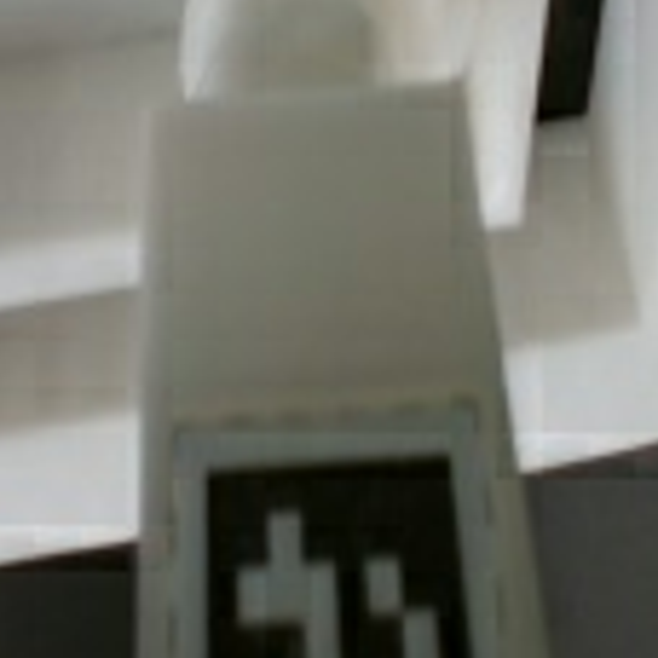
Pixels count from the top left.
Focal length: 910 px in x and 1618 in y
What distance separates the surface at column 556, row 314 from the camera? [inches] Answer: 6.1
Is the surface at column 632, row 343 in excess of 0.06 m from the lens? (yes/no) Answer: yes
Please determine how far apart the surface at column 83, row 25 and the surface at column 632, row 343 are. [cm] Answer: 9.5
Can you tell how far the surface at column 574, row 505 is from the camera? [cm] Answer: 22.5
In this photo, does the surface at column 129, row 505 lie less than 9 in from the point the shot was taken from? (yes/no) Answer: yes
